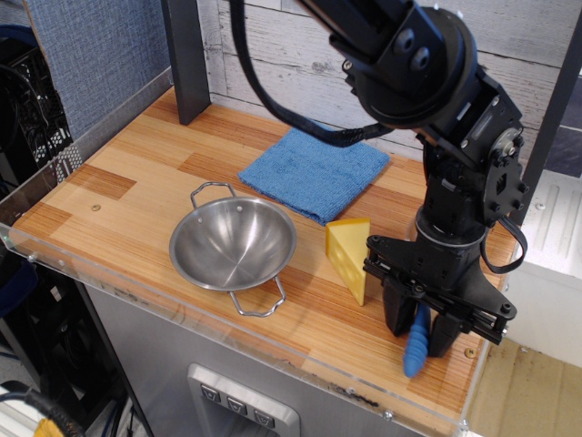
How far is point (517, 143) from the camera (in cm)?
27.1
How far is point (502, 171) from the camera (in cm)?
27.8
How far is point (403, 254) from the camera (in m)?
0.367
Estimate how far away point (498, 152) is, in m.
0.263
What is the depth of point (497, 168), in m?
0.273
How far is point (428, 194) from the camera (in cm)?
31.3
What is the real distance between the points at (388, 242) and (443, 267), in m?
0.051
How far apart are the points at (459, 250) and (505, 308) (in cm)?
5.0
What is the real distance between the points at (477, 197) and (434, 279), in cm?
6.9
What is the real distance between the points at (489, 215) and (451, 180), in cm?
2.8
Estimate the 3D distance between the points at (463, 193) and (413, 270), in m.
0.077
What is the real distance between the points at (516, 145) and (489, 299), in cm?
10.9
